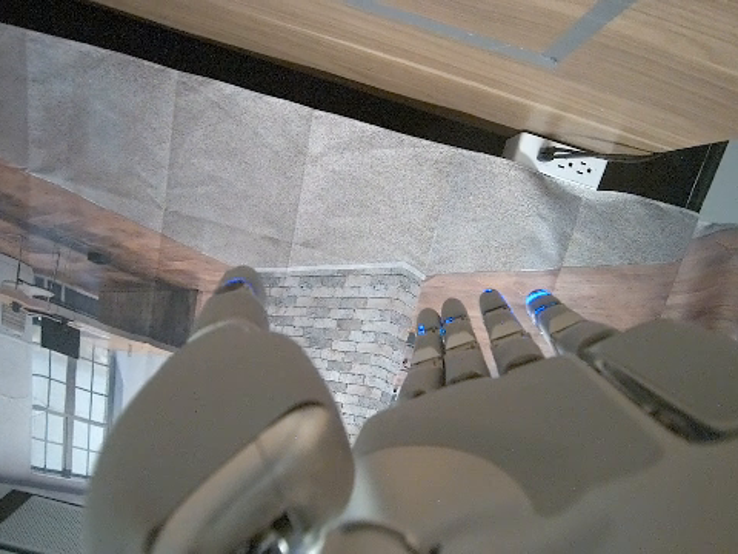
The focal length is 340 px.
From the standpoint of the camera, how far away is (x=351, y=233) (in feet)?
1.83

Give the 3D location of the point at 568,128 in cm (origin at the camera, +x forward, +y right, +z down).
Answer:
(46.5, 26.9, -18.3)

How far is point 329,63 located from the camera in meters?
0.51

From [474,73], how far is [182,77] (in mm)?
435

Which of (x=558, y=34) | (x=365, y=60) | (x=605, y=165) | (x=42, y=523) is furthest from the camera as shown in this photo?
(x=42, y=523)

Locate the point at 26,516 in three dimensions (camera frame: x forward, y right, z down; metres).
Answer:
(1.252, -1.277, 0.824)

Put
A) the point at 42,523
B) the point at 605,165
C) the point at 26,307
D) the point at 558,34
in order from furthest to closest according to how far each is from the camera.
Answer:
the point at 42,523 → the point at 26,307 → the point at 605,165 → the point at 558,34

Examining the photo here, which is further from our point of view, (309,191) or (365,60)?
(309,191)

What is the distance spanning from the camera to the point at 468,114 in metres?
0.53

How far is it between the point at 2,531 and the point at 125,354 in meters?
1.25

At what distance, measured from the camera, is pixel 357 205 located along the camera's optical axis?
550 millimetres

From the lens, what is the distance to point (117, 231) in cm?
58.5

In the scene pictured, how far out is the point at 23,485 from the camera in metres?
0.69

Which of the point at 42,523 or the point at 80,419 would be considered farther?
the point at 42,523

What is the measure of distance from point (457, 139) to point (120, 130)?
0.54m

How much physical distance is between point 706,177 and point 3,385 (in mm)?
1294

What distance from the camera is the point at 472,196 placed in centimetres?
53.3

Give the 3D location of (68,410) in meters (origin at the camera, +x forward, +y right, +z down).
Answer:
(0.652, -0.578, 0.237)

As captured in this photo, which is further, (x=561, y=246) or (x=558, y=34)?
(x=561, y=246)

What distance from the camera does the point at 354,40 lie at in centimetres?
40.5

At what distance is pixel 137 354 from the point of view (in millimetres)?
622

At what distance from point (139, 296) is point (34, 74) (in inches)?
13.44

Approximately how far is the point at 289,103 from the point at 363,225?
7.86 inches
